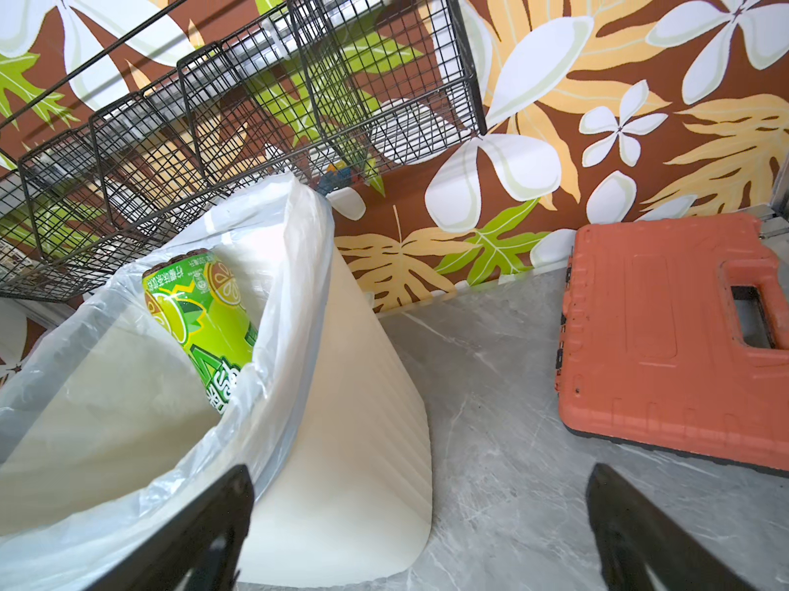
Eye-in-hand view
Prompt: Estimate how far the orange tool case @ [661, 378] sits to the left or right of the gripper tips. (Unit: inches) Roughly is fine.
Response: 9 inches right or so.

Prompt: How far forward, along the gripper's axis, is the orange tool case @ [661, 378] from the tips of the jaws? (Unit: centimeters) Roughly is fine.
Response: 18 centimeters or so.

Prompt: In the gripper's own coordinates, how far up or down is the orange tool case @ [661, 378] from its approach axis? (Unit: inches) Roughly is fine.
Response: Move the gripper 4 inches down.

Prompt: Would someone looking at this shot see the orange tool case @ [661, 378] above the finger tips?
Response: Yes.

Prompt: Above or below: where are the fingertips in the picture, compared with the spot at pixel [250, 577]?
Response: In the picture, the fingertips are above the spot at pixel [250, 577].

